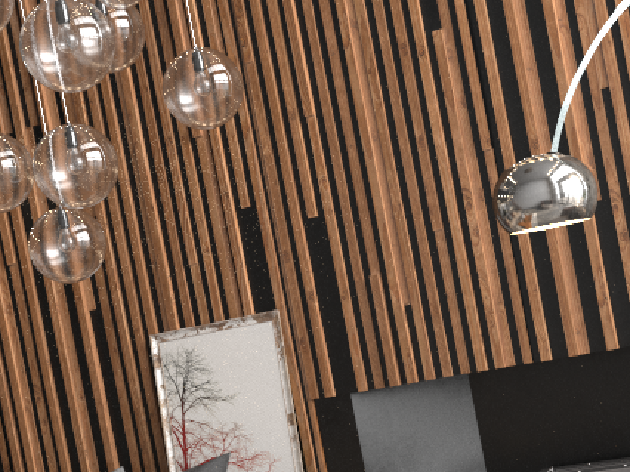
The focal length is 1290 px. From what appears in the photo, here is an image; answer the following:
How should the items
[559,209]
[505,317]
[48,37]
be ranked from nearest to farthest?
[48,37], [559,209], [505,317]

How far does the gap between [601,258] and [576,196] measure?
1.72 metres

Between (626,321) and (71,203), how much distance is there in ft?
8.92

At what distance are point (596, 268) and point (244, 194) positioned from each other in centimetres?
173

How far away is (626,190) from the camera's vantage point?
17.9ft

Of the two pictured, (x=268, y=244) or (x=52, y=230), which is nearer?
(x=52, y=230)

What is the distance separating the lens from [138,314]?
6.46 metres

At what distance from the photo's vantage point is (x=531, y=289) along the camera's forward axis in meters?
5.60

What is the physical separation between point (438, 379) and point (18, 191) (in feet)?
9.51

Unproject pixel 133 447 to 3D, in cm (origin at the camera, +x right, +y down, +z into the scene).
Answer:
(-91, 107, 649)

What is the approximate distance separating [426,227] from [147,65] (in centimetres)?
165

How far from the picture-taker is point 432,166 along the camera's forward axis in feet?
19.1

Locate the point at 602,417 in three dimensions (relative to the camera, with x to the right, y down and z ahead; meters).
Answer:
(1.34, 0.85, 5.94)

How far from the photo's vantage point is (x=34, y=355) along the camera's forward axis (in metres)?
6.75

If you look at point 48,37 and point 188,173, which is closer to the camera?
point 48,37

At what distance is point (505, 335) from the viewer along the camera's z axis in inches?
223

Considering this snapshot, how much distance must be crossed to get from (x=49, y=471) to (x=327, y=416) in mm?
1635

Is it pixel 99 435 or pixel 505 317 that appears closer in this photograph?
pixel 505 317

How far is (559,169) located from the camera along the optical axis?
12.6 ft

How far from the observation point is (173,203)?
21.0 feet

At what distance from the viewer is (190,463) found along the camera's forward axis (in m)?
6.26

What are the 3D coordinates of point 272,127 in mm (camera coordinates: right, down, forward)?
(-196, -500, 6157)

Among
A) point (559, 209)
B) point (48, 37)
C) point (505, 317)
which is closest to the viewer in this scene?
point (48, 37)
